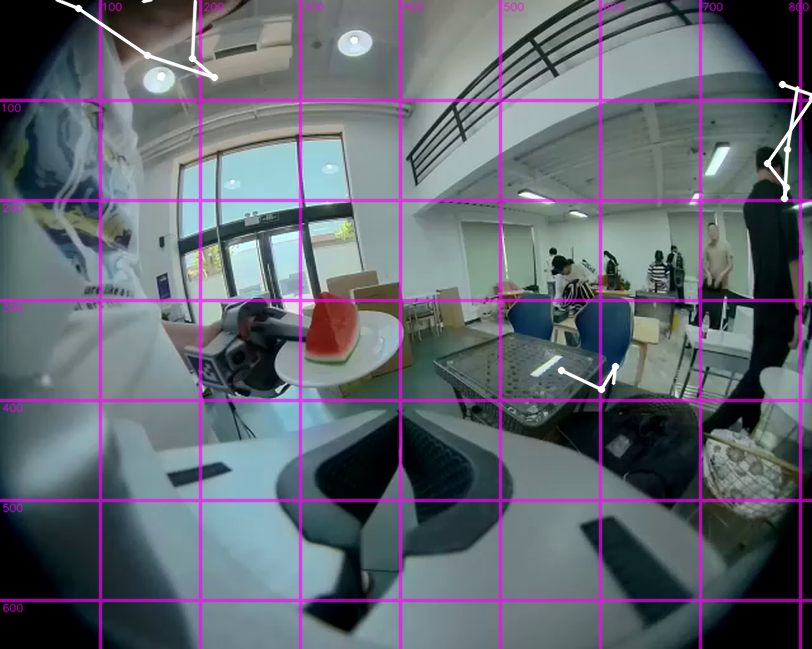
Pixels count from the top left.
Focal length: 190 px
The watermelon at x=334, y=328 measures 2.0in across.
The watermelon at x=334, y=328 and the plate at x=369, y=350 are 1.7in apart.
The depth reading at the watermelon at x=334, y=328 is 7.3in.
